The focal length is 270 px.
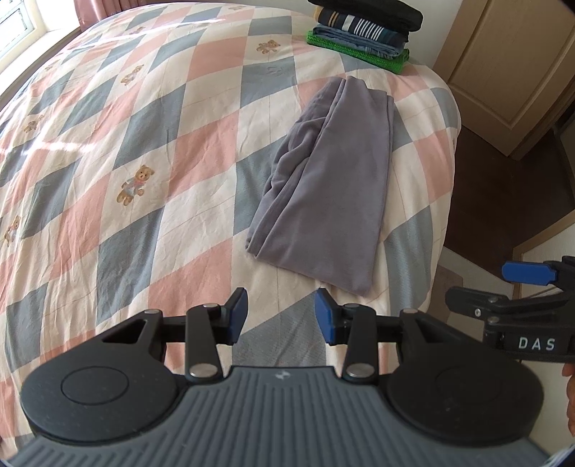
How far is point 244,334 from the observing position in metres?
0.319

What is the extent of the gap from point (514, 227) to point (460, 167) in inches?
18.87

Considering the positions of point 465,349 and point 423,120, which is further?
point 423,120

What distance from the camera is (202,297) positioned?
33.8 cm

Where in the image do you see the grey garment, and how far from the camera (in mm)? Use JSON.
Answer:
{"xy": [323, 187], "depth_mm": 400}

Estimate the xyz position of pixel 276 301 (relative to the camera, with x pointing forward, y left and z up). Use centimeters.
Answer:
(33.9, 0.9, -9.1)

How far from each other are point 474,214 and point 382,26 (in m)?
1.038

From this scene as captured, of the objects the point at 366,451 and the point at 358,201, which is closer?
the point at 366,451

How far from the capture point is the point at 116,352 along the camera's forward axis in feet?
0.199

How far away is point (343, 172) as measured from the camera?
41.7 cm

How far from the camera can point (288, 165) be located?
1.300ft

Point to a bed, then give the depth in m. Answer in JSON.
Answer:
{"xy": [151, 151], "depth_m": 0.439}

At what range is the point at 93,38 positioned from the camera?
2.141 feet

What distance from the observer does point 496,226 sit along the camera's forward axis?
1.098 metres

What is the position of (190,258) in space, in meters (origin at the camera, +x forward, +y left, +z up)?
(0.360, 0.129, -0.039)

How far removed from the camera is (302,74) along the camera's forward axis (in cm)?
54.1

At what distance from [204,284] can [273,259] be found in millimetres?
98

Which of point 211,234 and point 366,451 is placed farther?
point 211,234

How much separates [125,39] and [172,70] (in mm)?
449
